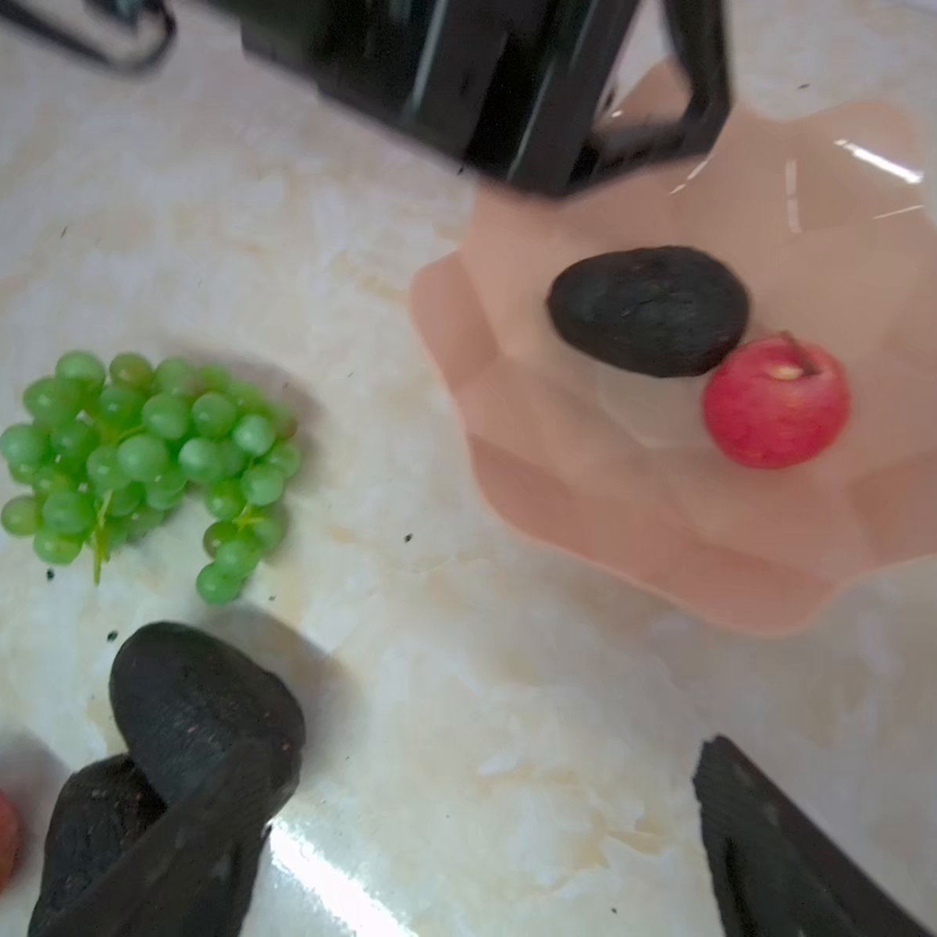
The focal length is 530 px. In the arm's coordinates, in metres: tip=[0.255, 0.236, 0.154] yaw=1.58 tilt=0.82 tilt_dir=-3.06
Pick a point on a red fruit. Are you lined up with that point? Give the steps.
Red fruit: at (775, 404)
Going straight down, the gripper lands at: (497, 708)
Error right in the image ≈ 0.114 m
Error up in the image ≈ 0.108 m
Image right, in the arm's axes = (cos(yaw), sin(yaw)) = (cos(1.58), sin(1.58)) = (-0.009, 1.000)
Image up, in the arm's axes = (-sin(yaw), cos(yaw)) = (-1.000, -0.009)
Move = error right × image right + error up × image up = 0.114 × (-0.009, 1.000) + 0.108 × (-1.000, -0.009) = (-0.109, 0.113) m
Goal = tip + move = (0.255, 0.236) + (-0.109, 0.113) = (0.146, 0.349) m
Distance to move = √((-0.109)² + 0.113²) = 0.157 m
Lined up (within 0.02 m)? 0.157 ≥ 0.02, so no
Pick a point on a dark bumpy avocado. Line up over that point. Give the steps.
Dark bumpy avocado: at (650, 307)
Going straight down, the gripper lands at: (497, 708)
Error right in the image ≈ 0.070 m
Error up in the image ≈ 0.151 m
Image right, in the arm's axes = (cos(yaw), sin(yaw)) = (cos(1.58), sin(1.58)) = (-0.009, 1.000)
Image up, in the arm's axes = (-sin(yaw), cos(yaw)) = (-1.000, -0.009)
Move = error right × image right + error up × image up = 0.070 × (-0.009, 1.000) + 0.151 × (-1.000, -0.009) = (-0.152, 0.069) m
Goal = tip + move = (0.255, 0.236) + (-0.152, 0.069) = (0.103, 0.305) m
Distance to move = √((-0.152)² + 0.069²) = 0.167 m
Lined up to begin with (within 0.02 m)? 0.167 ≥ 0.02, so no
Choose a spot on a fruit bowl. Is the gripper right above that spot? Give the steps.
Fruit bowl: at (599, 466)
Going straight down, the gripper lands at: (497, 708)
Error right in the image ≈ 0.050 m
Error up in the image ≈ 0.100 m
Image right, in the arm's axes = (cos(yaw), sin(yaw)) = (cos(1.58), sin(1.58)) = (-0.009, 1.000)
Image up, in the arm's axes = (-sin(yaw), cos(yaw)) = (-1.000, -0.009)
Move = error right × image right + error up × image up = 0.050 × (-0.009, 1.000) + 0.100 × (-1.000, -0.009) = (-0.100, 0.049) m
Goal = tip + move = (0.255, 0.236) + (-0.100, 0.049) = (0.155, 0.285) m
Distance to move = √((-0.100)² + 0.049²) = 0.111 m
Lined up (within 0.02 m)? 0.111 ≥ 0.02, so no
